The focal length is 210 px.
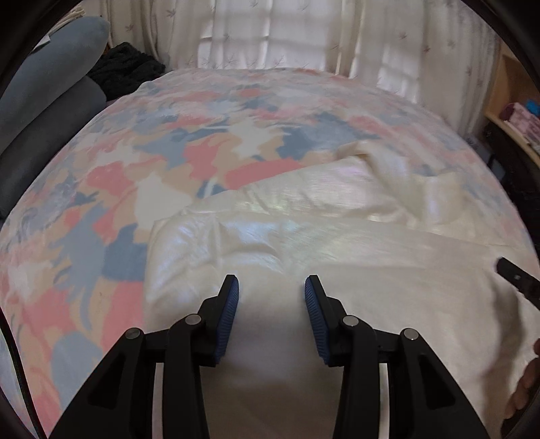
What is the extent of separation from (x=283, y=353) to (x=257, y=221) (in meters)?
0.10

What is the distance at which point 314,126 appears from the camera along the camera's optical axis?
368 mm

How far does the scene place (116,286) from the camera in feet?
0.53

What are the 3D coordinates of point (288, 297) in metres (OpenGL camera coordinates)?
(0.013, -0.043, -0.129)

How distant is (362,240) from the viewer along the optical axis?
157 mm

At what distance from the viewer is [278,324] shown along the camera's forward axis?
120 mm

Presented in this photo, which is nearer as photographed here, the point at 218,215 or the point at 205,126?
the point at 218,215

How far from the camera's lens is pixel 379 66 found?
73.9 centimetres

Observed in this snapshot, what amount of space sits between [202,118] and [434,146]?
60.8cm

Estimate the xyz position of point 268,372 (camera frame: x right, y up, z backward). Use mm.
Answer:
(0, -87, -105)

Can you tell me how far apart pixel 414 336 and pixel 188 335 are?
8.8cm

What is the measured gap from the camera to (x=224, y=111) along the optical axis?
1.295 feet

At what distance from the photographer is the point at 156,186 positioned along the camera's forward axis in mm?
254

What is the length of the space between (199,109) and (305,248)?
43.0 centimetres

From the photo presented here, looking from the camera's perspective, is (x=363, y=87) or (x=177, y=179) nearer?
(x=177, y=179)

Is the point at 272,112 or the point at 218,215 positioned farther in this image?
the point at 272,112

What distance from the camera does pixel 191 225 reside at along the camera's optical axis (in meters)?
0.15

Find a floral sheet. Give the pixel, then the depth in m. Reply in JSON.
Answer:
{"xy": [118, 175], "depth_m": 0.267}
